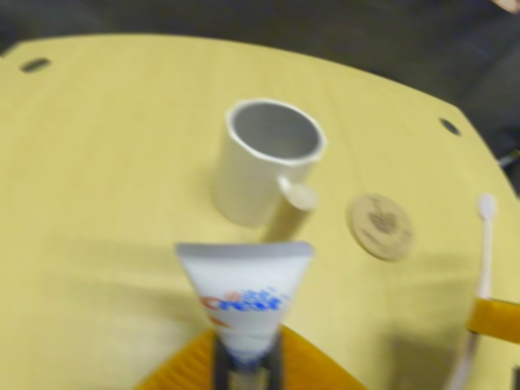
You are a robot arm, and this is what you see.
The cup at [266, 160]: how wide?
7.4cm
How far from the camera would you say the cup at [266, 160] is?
20.8cm
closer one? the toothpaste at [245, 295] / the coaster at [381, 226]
the toothpaste
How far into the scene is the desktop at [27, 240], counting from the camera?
22.0cm
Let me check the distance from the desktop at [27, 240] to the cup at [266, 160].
23.4cm
